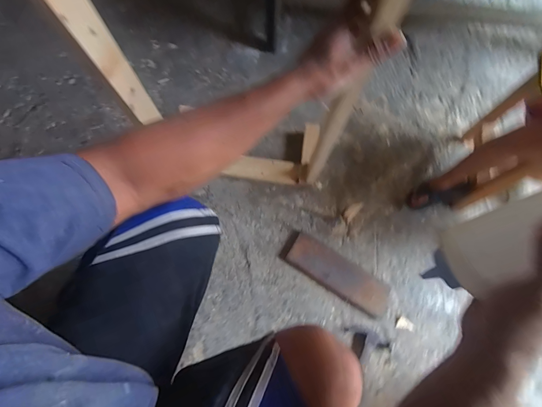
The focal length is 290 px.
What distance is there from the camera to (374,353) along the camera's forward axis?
68.8 cm

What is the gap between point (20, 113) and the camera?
2.896ft

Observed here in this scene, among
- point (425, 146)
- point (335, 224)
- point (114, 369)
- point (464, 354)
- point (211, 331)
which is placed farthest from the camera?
point (425, 146)

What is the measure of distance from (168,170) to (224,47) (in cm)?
80.9

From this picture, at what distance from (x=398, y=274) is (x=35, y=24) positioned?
1.346 m

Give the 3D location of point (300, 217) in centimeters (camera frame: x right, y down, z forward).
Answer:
(8.1, 3.9, 78.2)

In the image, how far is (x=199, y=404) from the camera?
1.118 ft

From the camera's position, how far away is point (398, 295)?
730 mm

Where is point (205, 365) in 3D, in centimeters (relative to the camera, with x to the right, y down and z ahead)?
(-9.4, 23.3, 41.5)

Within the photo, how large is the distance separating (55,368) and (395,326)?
689 millimetres

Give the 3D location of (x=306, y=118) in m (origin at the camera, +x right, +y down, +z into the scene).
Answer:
(0.107, -0.258, 0.873)

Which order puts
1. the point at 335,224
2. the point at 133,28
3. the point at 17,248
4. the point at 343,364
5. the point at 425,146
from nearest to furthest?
the point at 17,248 → the point at 343,364 → the point at 335,224 → the point at 425,146 → the point at 133,28

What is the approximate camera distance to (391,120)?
918mm

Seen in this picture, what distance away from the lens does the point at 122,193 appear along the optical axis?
32.1cm

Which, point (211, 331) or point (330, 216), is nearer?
point (211, 331)

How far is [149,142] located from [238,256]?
1.564 ft

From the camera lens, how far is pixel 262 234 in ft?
2.506

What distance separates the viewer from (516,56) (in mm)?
1014

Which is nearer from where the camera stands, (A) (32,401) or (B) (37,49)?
(A) (32,401)

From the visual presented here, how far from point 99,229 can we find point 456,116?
1033 millimetres

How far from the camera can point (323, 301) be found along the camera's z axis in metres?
0.714

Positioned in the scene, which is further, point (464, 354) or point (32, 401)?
point (464, 354)

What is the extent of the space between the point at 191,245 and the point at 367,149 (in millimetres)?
663
